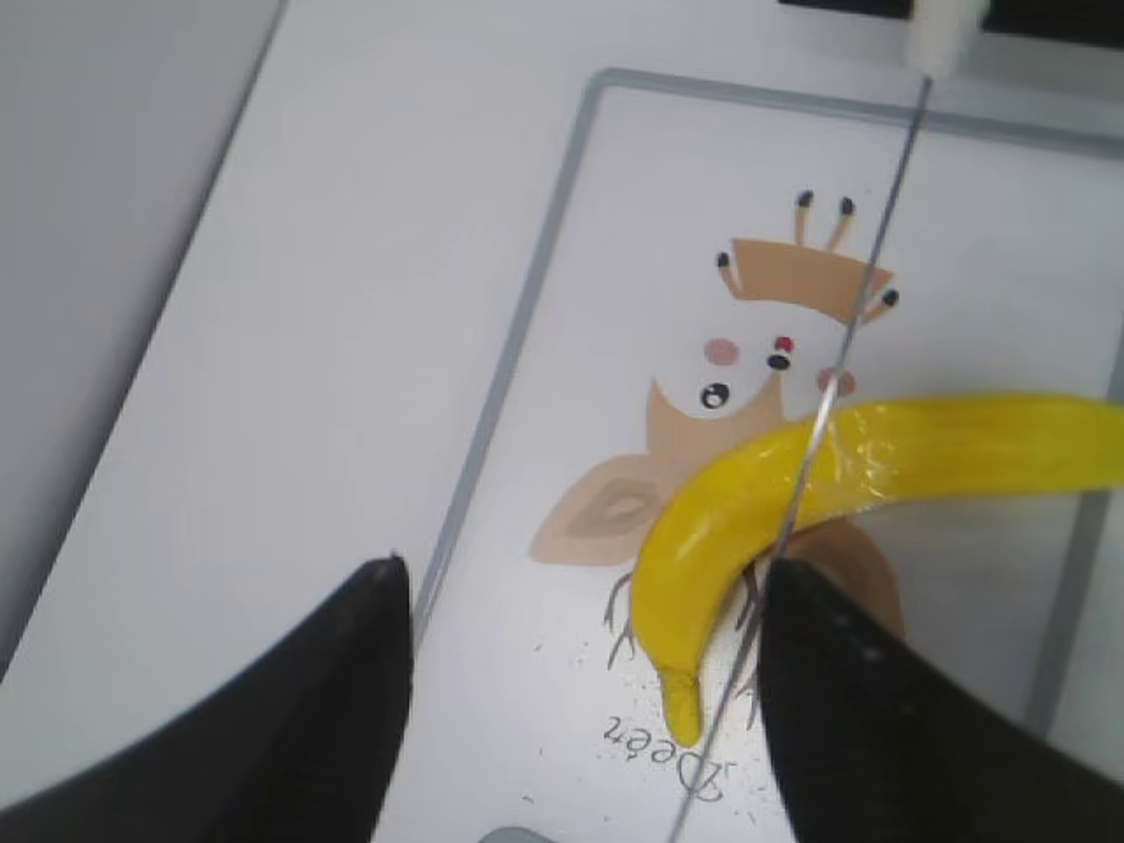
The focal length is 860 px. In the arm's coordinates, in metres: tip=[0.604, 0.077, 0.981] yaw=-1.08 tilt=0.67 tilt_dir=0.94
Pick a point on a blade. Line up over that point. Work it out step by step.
Blade: pixel (814, 450)
Where the gripper would land: (757, 618)
Offset right in the image ≈ 0.023 m
Offset up in the image ≈ 0.054 m
Image right, in the arm's axes = (cos(yaw), sin(yaw)) = (cos(-1.08), sin(-1.08)) = (0.471, -0.882)
Image up, in the arm's axes = (-sin(yaw), cos(yaw)) = (0.882, 0.471)
Move = offset right × image right + offset up × image up = 0.023 × (0.471, -0.882) + 0.054 × (0.882, 0.471) = (0.058, 0.005) m
New position = tip + move = (0.604, 0.077) + (0.058, 0.005) = (0.662, 0.082) m
Length of the move = √(0.058² + 0.005²) = 0.058 m
Lined up before moving (within 0.02 m)? 0.058 ≥ 0.02, so no
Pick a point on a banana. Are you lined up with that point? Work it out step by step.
Banana: pixel (843, 483)
Where the gripper would land: (757, 618)
Offset right in the image ≈ 0.033 m
Offset up in the image ≈ 0.044 m
Image right, in the arm's axes = (cos(yaw), sin(yaw)) = (cos(-1.08), sin(-1.08)) = (0.471, -0.882)
Image up, in the arm's axes = (-sin(yaw), cos(yaw)) = (0.882, 0.471)
Move = offset right × image right + offset up × image up = 0.033 × (0.471, -0.882) + 0.044 × (0.882, 0.471) = (0.054, -0.008) m
New position = tip + move = (0.604, 0.077) + (0.054, -0.008) = (0.658, 0.069) m
Length of the move = √(0.054² + (-0.008)²) = 0.055 m
Lined up (within 0.02 m)? 0.055 ≥ 0.02, so no
